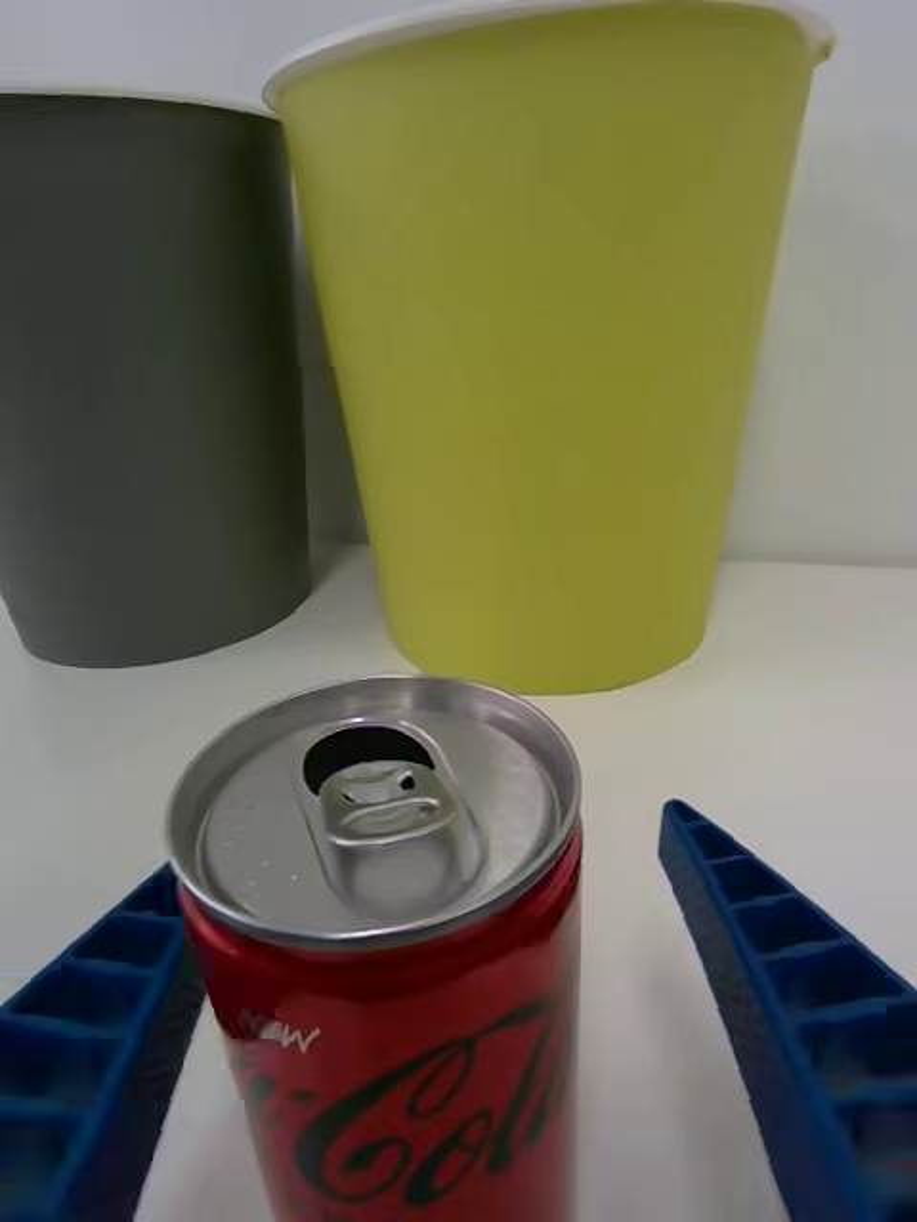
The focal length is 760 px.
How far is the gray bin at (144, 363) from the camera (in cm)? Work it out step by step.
Physical span ≈ 22.7 cm
Edges: (153, 102), (153, 659)
Apparent span = 659 - 102 = 557 px
Depth = focal length * physical span / apparent span = 760 * 22.7 / 557 = 31.0 cm
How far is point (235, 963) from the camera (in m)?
0.082
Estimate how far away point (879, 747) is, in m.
0.265
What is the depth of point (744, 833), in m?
0.230
